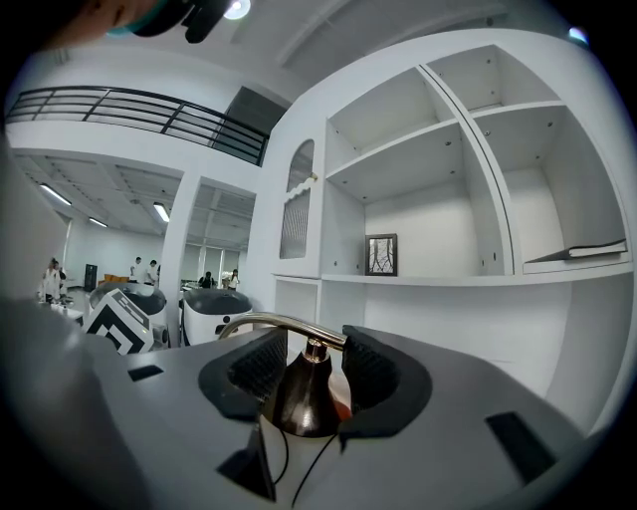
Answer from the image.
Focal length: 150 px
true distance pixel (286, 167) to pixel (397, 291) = 0.727 m
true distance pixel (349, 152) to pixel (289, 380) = 0.735 m
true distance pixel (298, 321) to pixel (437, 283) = 0.236 m
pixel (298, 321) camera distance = 0.103 m
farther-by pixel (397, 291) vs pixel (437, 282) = 0.264 m
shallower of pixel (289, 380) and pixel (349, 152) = pixel (289, 380)
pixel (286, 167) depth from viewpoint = 0.674 m
